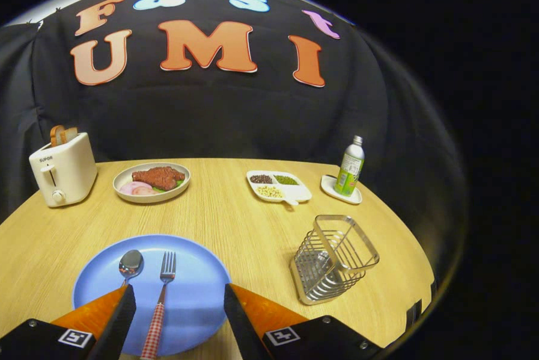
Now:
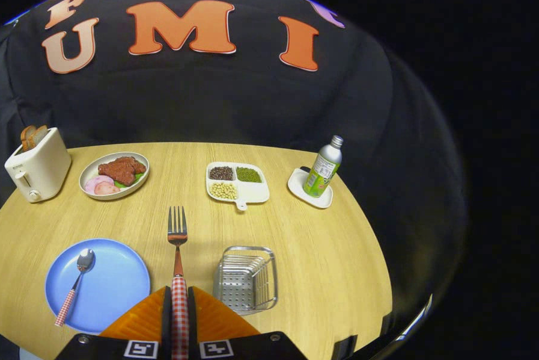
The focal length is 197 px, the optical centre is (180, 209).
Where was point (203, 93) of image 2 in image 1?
[229, 111]
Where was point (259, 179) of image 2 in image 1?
[297, 183]
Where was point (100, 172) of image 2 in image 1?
[135, 179]
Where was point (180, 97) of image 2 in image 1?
[208, 114]
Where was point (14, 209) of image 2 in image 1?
[28, 215]
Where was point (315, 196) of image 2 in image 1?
[347, 195]
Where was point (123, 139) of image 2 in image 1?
[147, 157]
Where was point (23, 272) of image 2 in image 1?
[37, 279]
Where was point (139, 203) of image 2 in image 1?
[185, 206]
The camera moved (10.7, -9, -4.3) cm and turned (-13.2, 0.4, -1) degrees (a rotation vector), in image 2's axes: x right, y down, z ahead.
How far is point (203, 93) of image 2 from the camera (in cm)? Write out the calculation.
Match in image 1: (229, 111)
Lens distortion: too large to triangulate
Depth ≈ 56.7 cm
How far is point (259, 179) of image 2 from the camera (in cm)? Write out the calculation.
Match in image 1: (297, 183)
Lens distortion: too large to triangulate
Depth ≈ 47.5 cm
